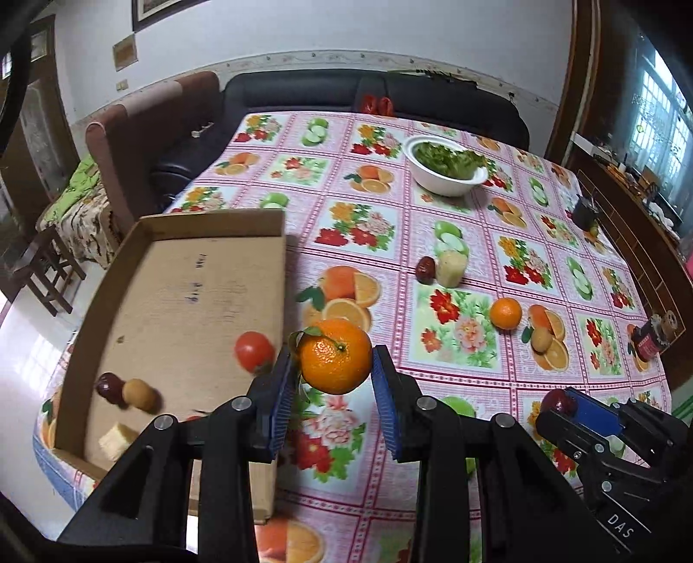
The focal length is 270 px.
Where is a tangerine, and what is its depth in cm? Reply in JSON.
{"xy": [335, 360], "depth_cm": 10.5}
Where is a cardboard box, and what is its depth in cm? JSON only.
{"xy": [189, 282], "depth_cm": 26.4}
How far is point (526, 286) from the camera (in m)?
0.281
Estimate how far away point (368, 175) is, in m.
0.423
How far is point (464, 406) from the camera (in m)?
0.194
